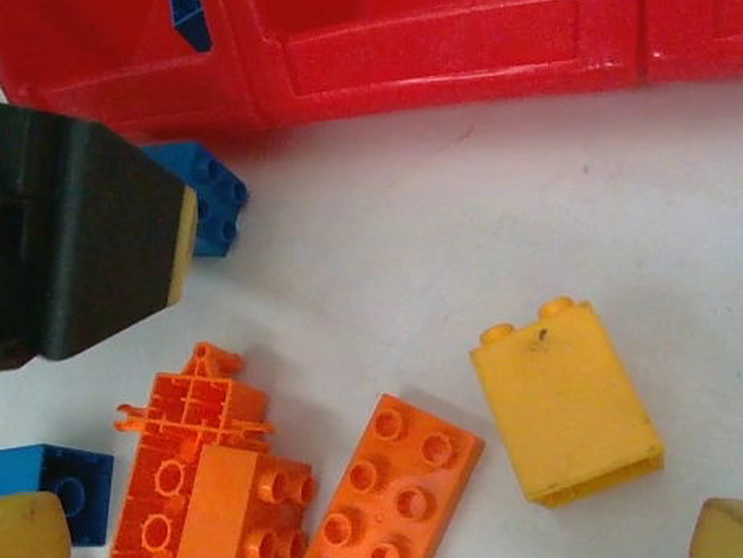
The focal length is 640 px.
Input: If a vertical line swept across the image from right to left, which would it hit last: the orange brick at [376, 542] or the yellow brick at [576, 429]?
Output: the orange brick
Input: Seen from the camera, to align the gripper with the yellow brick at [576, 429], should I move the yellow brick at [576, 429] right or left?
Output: left
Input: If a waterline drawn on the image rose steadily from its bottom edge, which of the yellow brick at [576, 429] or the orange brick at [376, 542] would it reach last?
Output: the yellow brick
